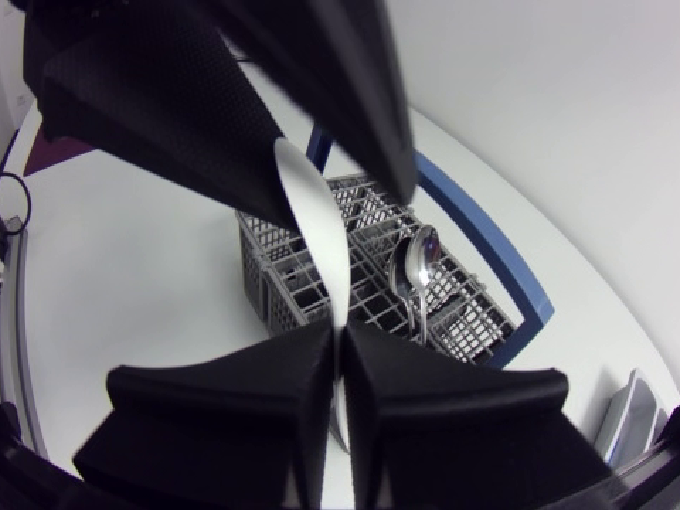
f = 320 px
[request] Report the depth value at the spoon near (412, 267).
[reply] 20.9 centimeters
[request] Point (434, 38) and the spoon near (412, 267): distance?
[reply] 70.4 centimeters
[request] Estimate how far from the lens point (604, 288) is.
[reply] 47.8 centimeters
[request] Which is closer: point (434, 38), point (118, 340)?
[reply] point (118, 340)
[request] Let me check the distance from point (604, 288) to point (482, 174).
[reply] 35.7 centimeters
